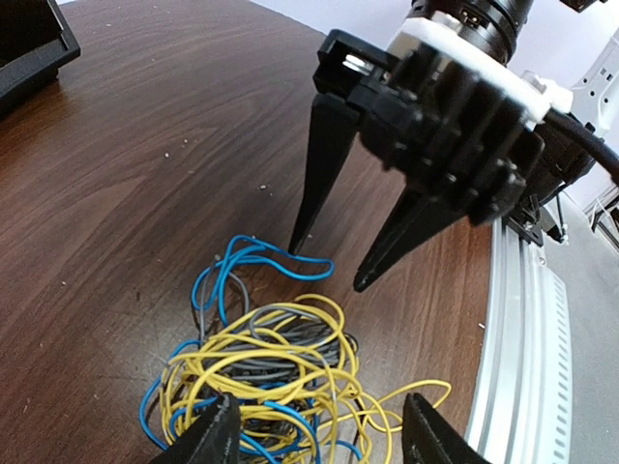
Straight-line distance, pixel (x=37, y=213) to pixel (x=515, y=320)? Measure in m. Just the number. 0.372
Please determine whether pixel (x=417, y=271) is closer to the camera than pixel (x=344, y=41). No.
At what distance from the camera does pixel (x=479, y=43) appear? Measure in m. Just the number. 0.116
